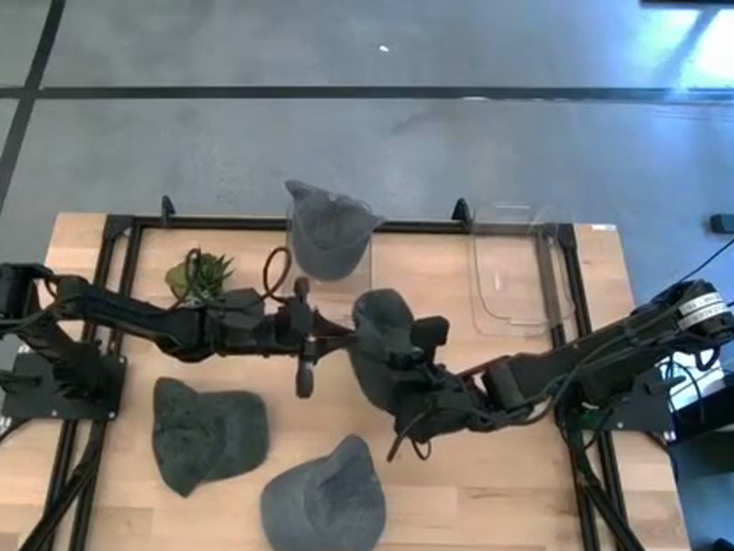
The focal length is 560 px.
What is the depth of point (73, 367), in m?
0.89
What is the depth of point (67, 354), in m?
0.86
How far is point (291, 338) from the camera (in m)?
0.80
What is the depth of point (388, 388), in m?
0.79
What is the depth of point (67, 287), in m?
0.70
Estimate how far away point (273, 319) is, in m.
0.83
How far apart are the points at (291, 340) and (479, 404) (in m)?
0.27
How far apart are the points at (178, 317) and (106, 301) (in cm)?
10.7
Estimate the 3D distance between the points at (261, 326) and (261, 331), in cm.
0.8
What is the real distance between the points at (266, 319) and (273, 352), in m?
0.05
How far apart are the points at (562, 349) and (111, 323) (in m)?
0.58
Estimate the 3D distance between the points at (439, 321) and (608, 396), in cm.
31.8
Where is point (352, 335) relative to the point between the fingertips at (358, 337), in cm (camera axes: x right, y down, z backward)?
-0.8, -0.3, 0.1
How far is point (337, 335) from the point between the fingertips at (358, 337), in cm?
3.3
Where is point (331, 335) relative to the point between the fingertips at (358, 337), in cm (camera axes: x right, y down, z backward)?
-4.1, -0.3, -0.6
